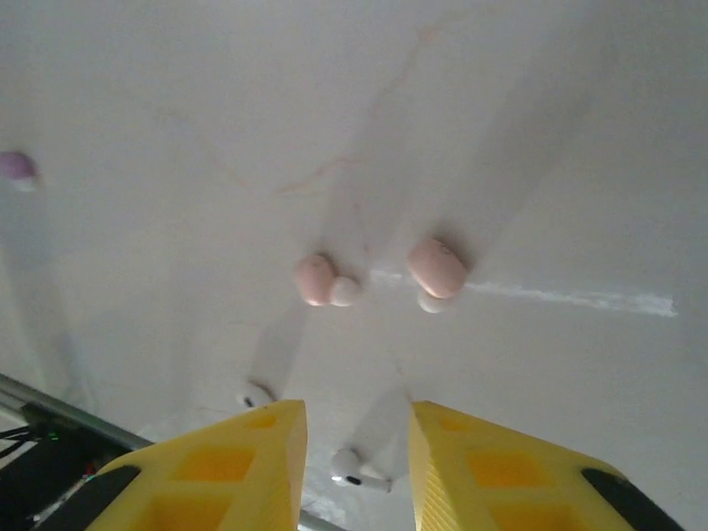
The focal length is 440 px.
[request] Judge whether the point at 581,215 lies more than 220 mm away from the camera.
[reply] No.
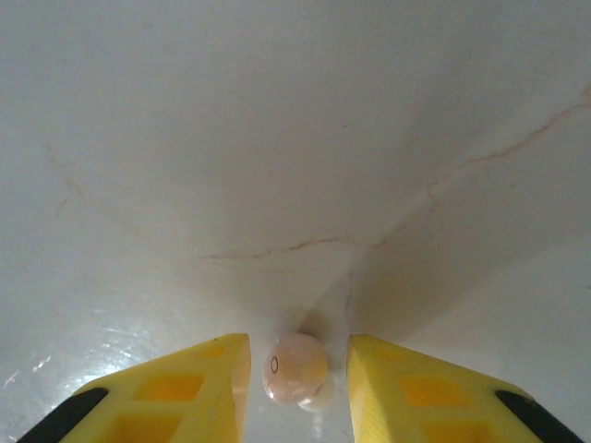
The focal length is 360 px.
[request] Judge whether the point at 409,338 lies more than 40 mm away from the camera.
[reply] Yes.
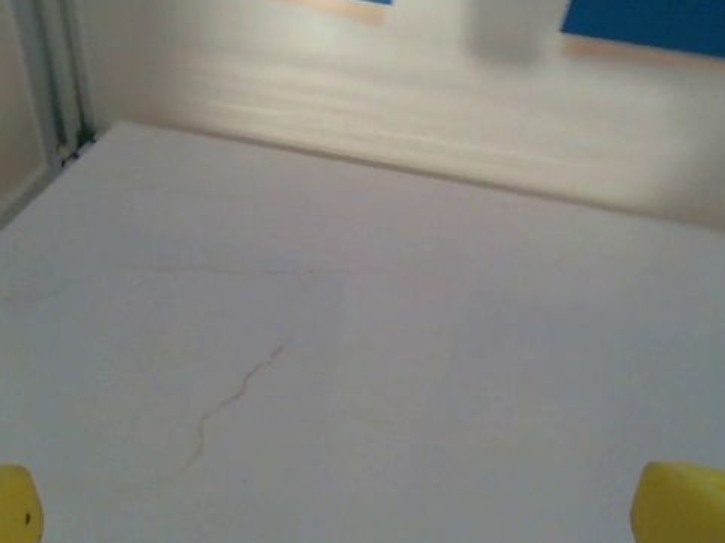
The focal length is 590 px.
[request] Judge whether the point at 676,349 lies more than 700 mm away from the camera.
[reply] No.
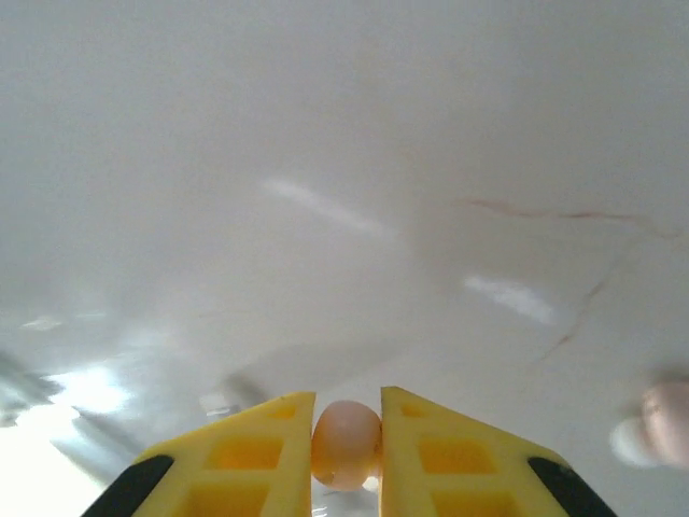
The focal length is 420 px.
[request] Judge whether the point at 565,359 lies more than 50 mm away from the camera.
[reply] Yes.
